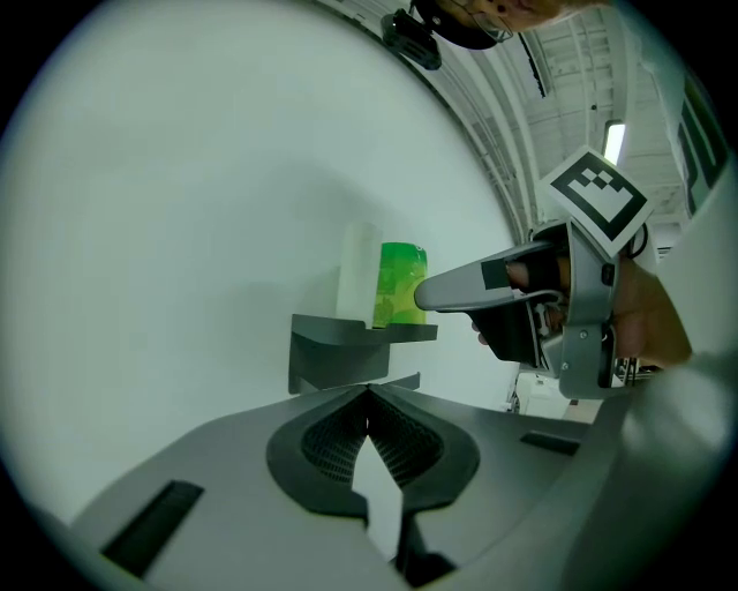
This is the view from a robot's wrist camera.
depth check: point (x=423, y=178) beyond the shelf at pixel (x=345, y=341)?
Answer: Yes.
How much distance separates the camera from point (x=345, y=365) (mm)?
Answer: 235 millimetres.
Guess how far point (x=514, y=186) is from the lens. In mm, please.
Answer: 1413 millimetres.
Can you tell how far point (x=305, y=142) is from the camera (mm)?
Answer: 202 millimetres.
Looking at this photo, what's the depth of point (x=373, y=204) (mm)?
Answer: 281 millimetres.
Find out if point (x=263, y=344) is farther than 70 millimetres from the camera
Answer: Yes.
How far away from the viewer does point (x=362, y=191) sit (mm)?
Answer: 268 millimetres.
